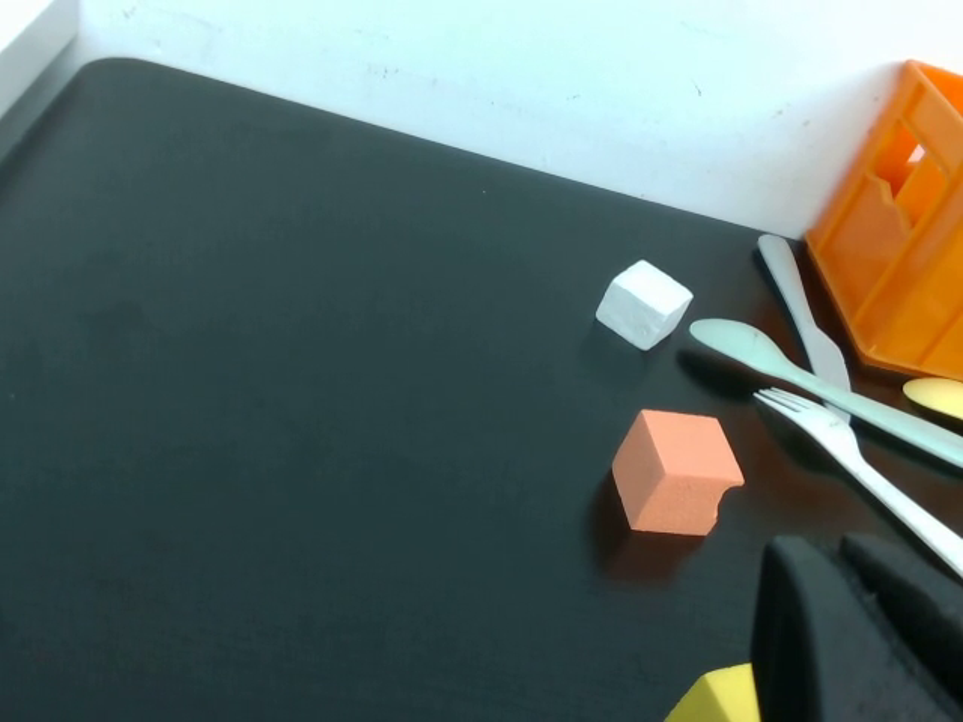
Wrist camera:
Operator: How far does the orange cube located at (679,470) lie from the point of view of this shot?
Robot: 0.360 metres
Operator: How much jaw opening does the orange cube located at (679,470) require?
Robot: 0.060 metres
